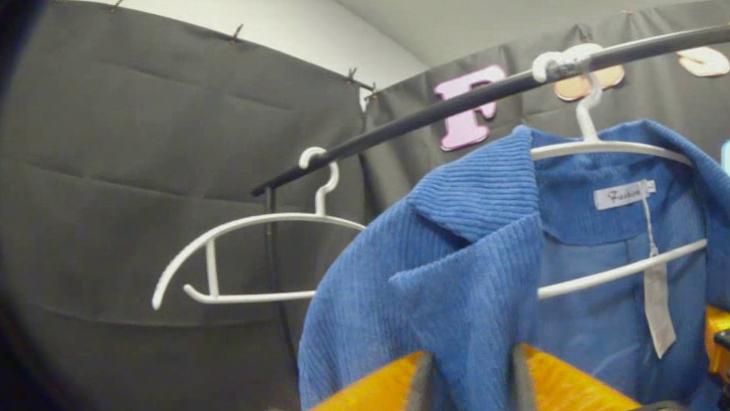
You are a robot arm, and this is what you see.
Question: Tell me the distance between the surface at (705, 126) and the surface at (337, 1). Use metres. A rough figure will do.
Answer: Around 2.55 metres

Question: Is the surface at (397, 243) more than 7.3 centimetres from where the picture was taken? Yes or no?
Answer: Yes

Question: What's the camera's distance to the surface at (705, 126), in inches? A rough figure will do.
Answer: Around 16 inches

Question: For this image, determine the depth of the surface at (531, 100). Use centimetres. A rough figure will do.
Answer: Around 88 centimetres

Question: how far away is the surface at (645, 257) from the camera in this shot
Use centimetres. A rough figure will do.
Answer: Around 16 centimetres

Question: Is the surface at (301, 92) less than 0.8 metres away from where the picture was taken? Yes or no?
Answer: No

